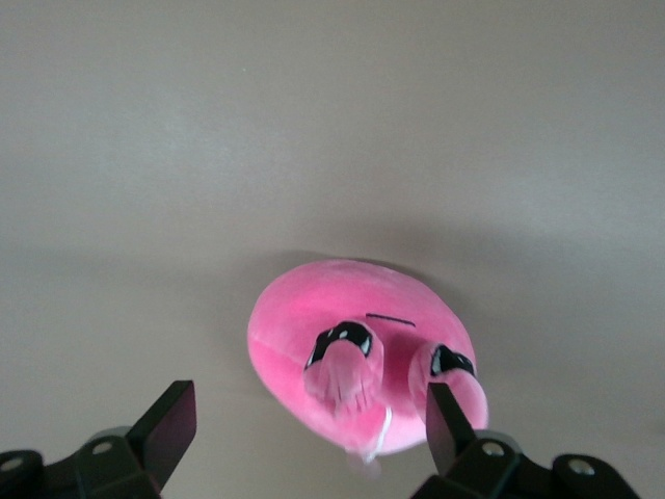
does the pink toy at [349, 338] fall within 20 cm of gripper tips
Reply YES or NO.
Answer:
YES
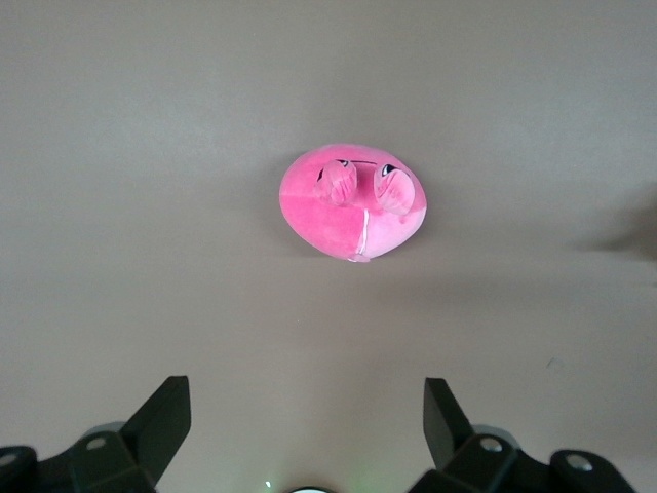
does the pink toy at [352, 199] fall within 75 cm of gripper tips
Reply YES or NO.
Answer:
YES
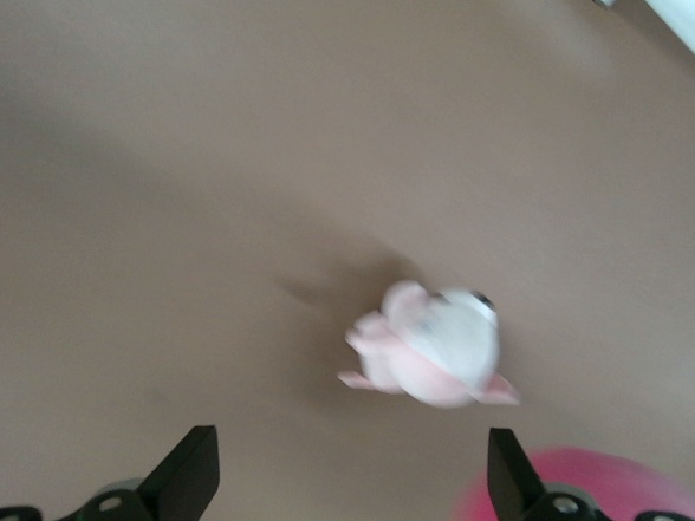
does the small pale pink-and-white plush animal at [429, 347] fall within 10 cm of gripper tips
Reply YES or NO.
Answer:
NO
